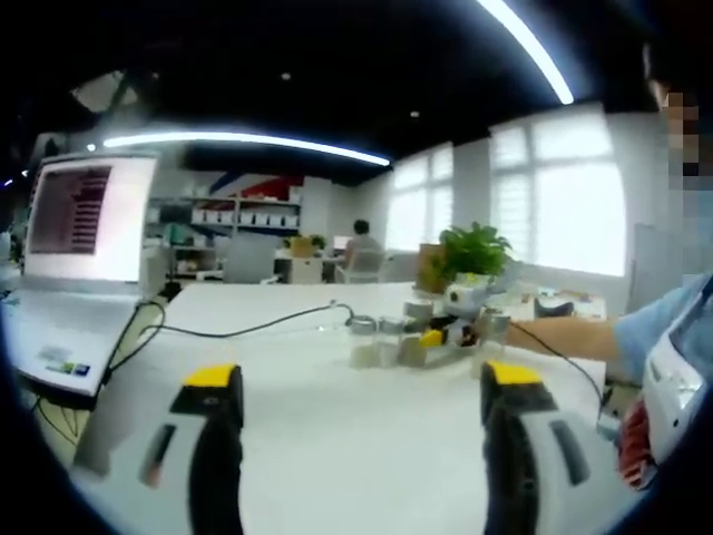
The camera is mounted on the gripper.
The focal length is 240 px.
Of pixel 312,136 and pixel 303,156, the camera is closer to pixel 312,136.
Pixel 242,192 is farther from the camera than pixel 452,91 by 2.65 meters.
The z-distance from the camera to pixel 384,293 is 1.09 meters.
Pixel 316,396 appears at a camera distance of 0.30 meters.
